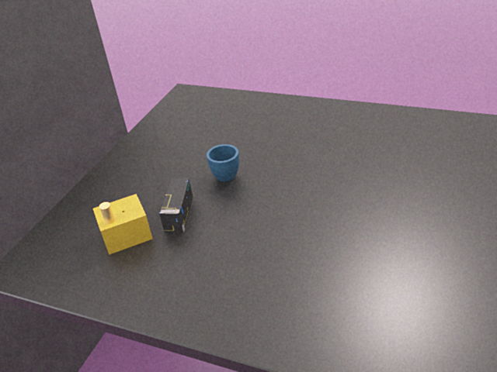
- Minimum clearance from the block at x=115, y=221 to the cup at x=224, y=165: 0.169 meters
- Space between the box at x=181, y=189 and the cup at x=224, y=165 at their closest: 0.061 meters
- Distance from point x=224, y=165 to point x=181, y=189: 0.108 meters
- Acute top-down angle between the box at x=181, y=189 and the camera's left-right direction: 85°
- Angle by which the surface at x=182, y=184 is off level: 1°
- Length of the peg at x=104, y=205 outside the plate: 0.037 meters
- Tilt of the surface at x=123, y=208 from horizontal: 1°
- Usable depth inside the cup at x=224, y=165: 0.053 meters
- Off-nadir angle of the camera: 52°
